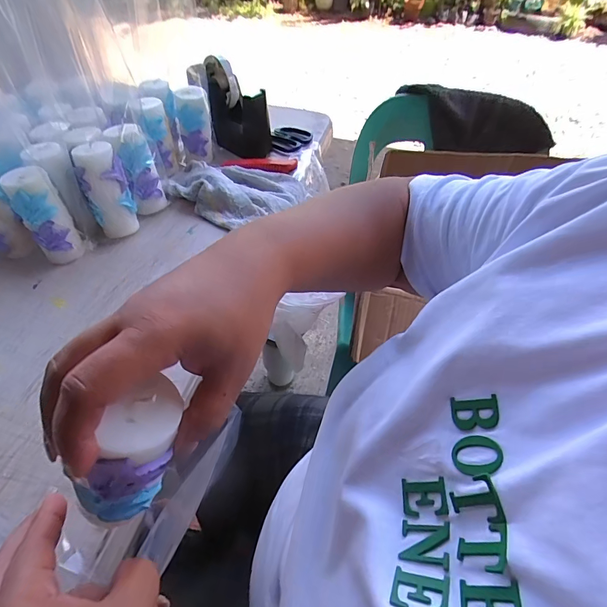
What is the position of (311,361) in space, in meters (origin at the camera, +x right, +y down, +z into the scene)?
(0.027, 0.194, 1.252)

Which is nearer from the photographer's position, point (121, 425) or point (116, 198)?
point (121, 425)

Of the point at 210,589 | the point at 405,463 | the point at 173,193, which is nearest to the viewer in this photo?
the point at 405,463

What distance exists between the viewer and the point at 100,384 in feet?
0.489

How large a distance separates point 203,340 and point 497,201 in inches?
8.18

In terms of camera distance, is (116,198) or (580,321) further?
(116,198)

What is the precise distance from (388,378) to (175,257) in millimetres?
349

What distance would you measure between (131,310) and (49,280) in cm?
37.5

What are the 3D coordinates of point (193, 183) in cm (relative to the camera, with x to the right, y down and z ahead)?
(-16.1, -17.6, 54.8)

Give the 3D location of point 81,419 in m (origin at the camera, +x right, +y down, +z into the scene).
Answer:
(-0.089, 0.047, 0.148)

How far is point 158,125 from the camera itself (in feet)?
1.806

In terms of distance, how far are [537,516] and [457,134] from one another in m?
0.810

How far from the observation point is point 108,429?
6.57 inches

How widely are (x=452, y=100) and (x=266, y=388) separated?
915 millimetres

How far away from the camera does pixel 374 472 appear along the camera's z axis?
0.206 m

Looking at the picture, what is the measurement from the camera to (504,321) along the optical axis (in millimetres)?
188

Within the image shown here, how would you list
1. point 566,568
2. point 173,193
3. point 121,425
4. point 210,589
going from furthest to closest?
point 173,193
point 210,589
point 121,425
point 566,568

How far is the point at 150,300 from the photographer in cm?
17.2

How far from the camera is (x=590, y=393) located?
153mm

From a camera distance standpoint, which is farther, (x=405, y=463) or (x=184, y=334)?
(x=405, y=463)

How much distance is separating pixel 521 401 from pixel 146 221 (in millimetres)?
512

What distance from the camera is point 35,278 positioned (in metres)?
0.461

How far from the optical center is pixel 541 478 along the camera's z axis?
0.481 ft
